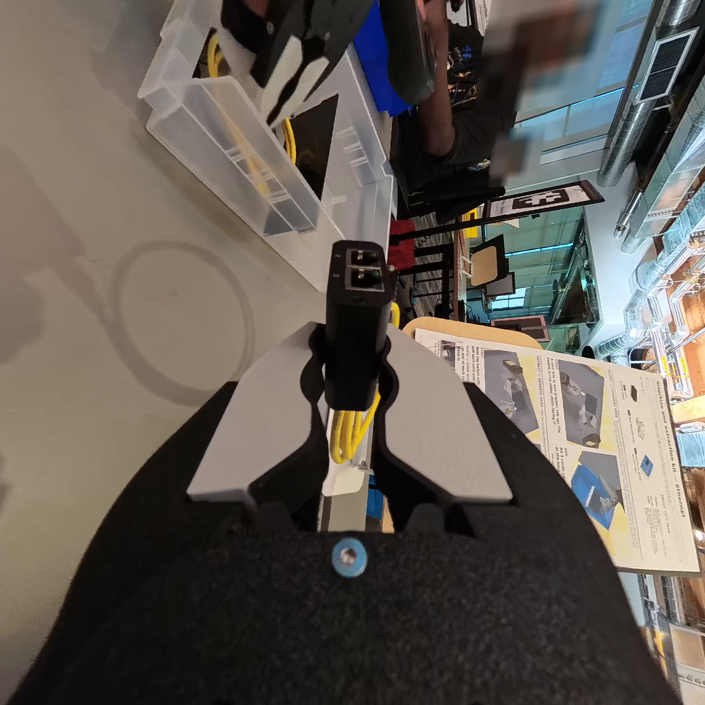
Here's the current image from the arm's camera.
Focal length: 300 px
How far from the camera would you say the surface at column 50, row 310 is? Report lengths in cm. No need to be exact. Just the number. 18
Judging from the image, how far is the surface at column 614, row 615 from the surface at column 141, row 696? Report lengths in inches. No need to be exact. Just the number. 3
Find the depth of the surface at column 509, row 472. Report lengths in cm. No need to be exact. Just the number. 7
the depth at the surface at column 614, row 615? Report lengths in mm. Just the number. 46
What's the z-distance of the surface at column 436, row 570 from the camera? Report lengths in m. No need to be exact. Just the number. 0.05
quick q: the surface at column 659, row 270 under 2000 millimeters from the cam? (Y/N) N
